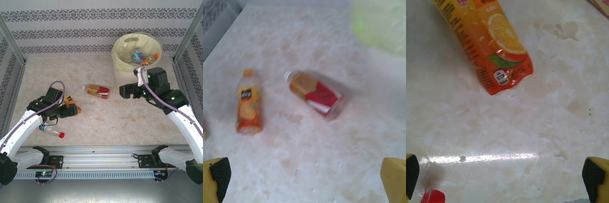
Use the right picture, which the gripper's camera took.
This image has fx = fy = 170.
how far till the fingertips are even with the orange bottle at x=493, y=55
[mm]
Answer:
89 mm
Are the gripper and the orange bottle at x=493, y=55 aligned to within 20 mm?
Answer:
no
